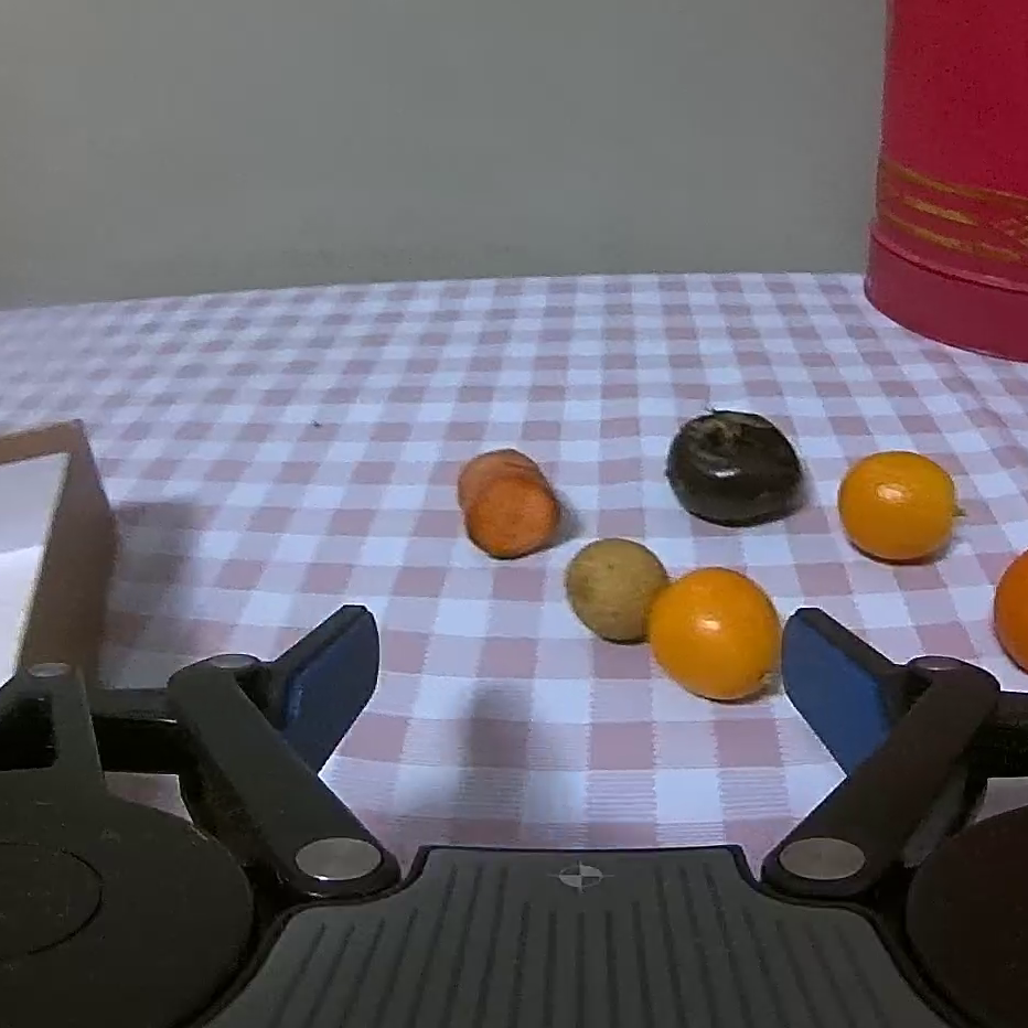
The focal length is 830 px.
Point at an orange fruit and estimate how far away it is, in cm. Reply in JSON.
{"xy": [713, 623], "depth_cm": 18.4}
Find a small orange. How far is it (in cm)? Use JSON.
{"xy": [897, 499], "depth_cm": 22.3}
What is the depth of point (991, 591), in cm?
21.9
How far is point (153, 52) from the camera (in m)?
0.441
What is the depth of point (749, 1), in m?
0.416
